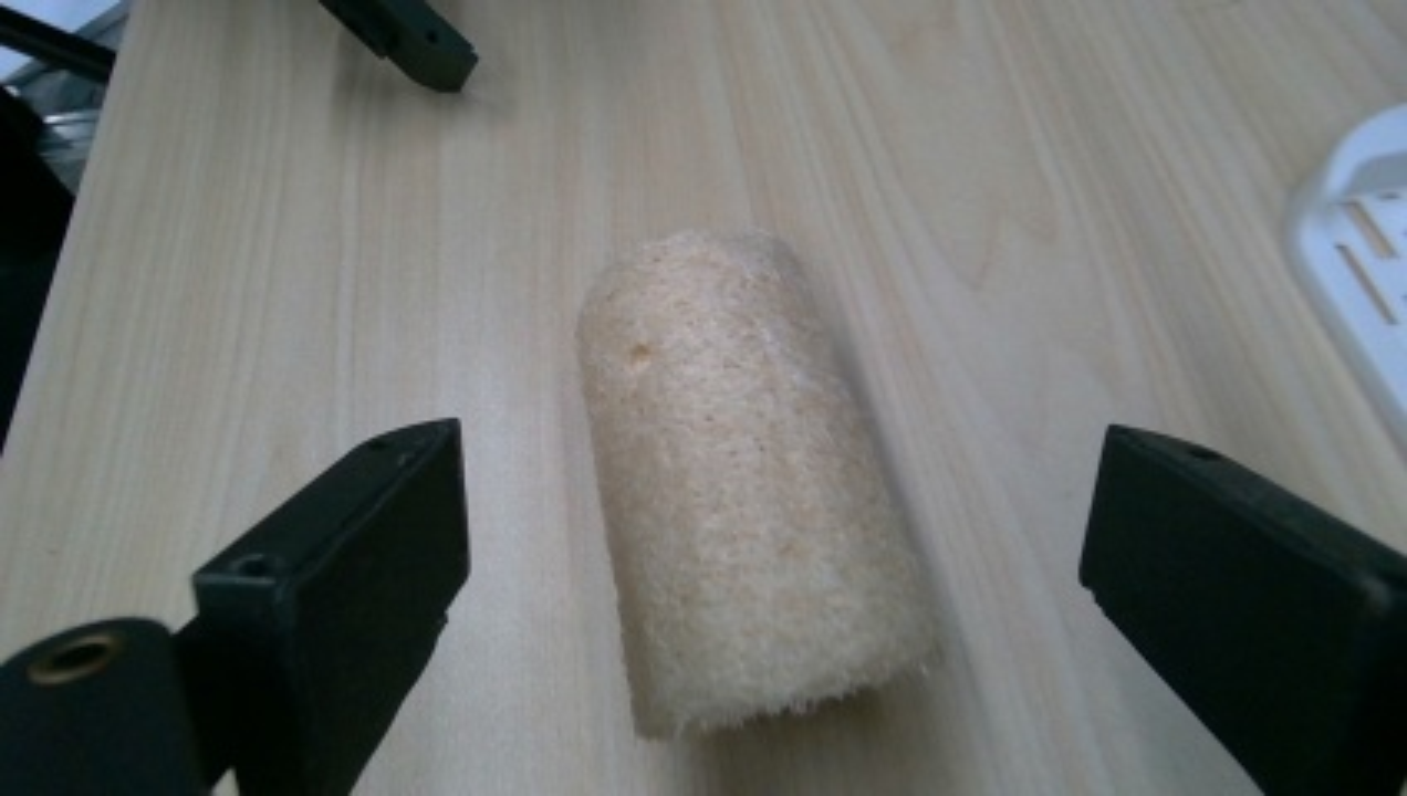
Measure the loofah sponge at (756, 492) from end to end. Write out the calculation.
Real size ≈ 7.5 cm
Edges: (717, 238), (790, 707)
Size in pixels = √((790 − 717)² + (707 − 238)²) = 475 px
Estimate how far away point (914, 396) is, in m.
0.16
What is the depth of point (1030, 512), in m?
0.15
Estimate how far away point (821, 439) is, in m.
0.11
